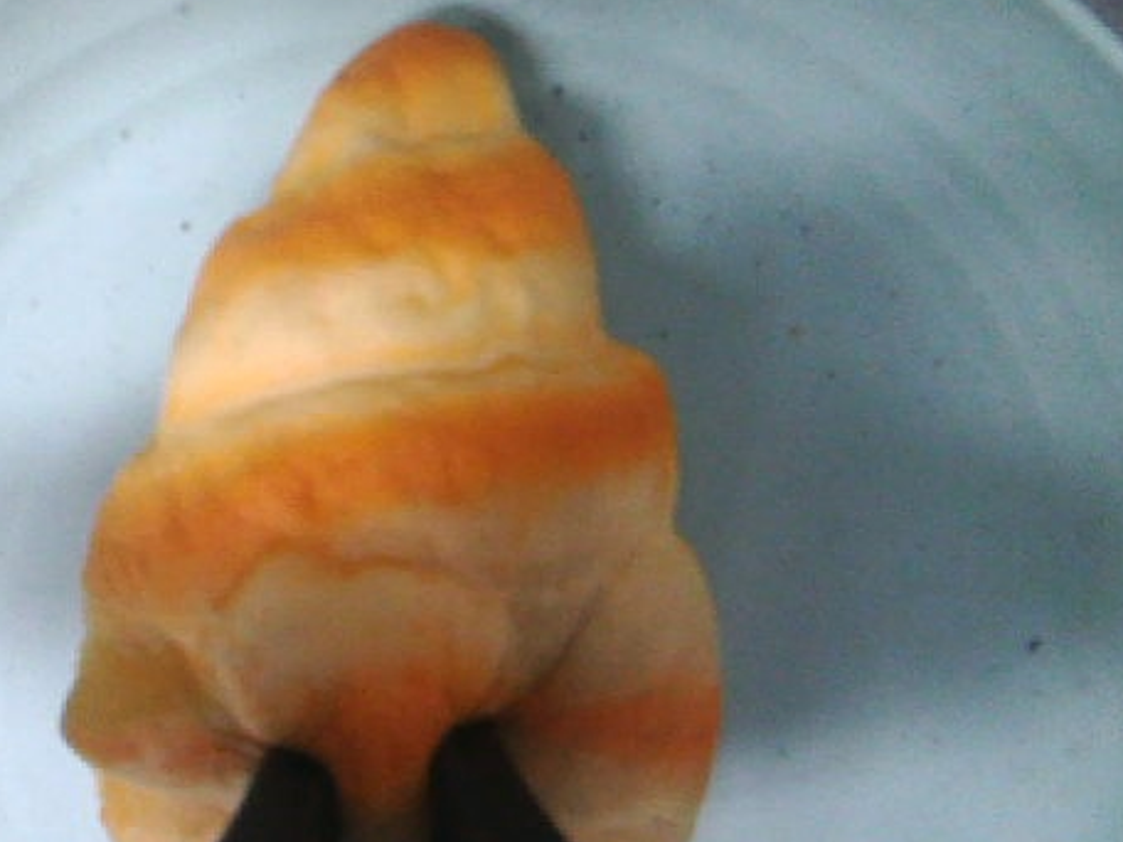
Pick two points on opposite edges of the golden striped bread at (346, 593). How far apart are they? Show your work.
Real span: about 6.8 cm
Opposite edges: (66, 726), (673, 438)
Span in pixels = sqrt((673 - 66)^2 + (726 - 438)^2) = 672 px
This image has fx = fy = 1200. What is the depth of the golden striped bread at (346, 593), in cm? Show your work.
Distance from the camera = focal length * real span / span in pixels = 1200 * 6.8 / 672 = 12.1 cm
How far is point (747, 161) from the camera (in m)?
0.147
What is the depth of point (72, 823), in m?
0.160
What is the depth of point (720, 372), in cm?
15.3
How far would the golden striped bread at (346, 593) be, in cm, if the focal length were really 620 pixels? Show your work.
Distance from the camera = focal length * real span / span in pixels = 620 * 6.8 / 672 = 6.3 cm
